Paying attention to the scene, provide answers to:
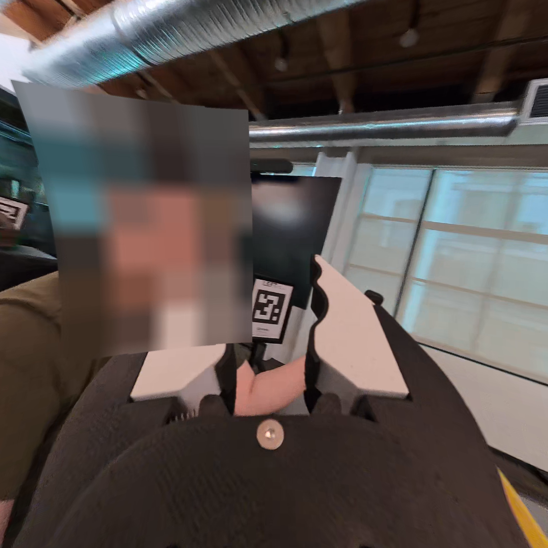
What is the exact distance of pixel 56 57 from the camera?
2435 mm

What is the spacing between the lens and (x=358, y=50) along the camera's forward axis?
2.318 metres

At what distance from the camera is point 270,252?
179.6 cm

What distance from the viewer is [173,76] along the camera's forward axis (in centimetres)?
313.1

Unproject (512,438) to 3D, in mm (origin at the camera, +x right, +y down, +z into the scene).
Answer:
(2195, 1517, 2116)

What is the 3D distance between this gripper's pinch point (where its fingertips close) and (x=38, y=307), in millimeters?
318

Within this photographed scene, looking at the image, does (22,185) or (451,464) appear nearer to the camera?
(451,464)

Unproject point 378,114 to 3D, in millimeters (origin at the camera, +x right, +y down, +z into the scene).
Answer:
(1038, -1590, 2293)

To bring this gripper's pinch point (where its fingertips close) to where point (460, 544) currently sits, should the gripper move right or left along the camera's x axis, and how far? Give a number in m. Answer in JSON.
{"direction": "right", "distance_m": 0.032}

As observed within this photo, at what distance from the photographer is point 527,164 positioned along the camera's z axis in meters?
2.321

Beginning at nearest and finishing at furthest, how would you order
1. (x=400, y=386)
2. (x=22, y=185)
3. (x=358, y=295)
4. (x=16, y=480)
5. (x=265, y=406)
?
(x=400, y=386) → (x=358, y=295) → (x=16, y=480) → (x=265, y=406) → (x=22, y=185)

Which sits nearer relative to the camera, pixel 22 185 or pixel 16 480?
pixel 16 480

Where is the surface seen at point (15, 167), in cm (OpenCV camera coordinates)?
(-437.1, -179.5, 389.3)

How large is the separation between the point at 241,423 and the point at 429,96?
3.572 m

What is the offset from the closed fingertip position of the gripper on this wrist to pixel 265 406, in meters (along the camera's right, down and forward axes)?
(-0.018, 0.327, 0.391)

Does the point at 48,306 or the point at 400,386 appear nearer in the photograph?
the point at 400,386

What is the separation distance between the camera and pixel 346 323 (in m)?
0.083

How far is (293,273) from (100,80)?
10.531 feet

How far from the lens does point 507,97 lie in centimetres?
221.8

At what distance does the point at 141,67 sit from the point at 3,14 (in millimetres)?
2007

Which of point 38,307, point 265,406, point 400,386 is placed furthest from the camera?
point 265,406

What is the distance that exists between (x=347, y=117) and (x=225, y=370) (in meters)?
2.999

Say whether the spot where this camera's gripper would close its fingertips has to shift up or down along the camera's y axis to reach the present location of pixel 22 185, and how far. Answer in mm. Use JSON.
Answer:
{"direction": "up", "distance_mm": 1508}

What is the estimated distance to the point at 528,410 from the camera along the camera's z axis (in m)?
2.096

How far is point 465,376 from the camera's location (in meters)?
2.319

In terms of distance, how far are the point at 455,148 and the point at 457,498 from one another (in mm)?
3486

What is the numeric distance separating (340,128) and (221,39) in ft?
4.386
